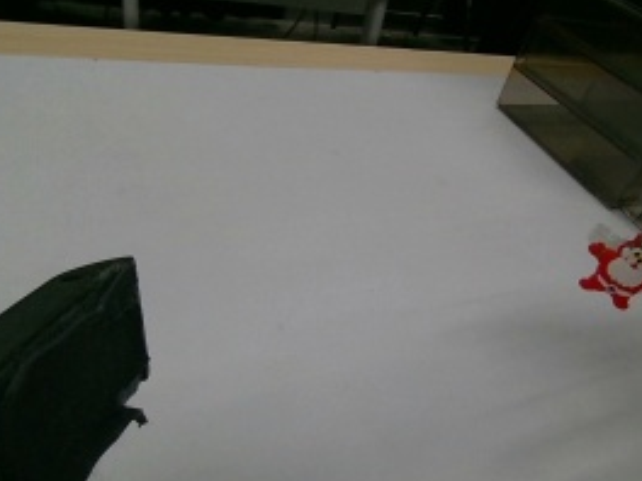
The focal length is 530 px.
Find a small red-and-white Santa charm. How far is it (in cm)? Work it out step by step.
Pixel: (623, 278)
Edge pixels: (612, 303), (630, 242)
Span in the image = √((630 - 612)² + (303 - 242)²) = 64 px
Actual span ≈ 2.0 cm
Distance from the camera = focal length · actual span / span in the image = 530 · 2.0 / 64 = 16.6 cm
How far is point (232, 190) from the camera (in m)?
0.26
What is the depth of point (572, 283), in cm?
27.7
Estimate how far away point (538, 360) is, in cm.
23.0
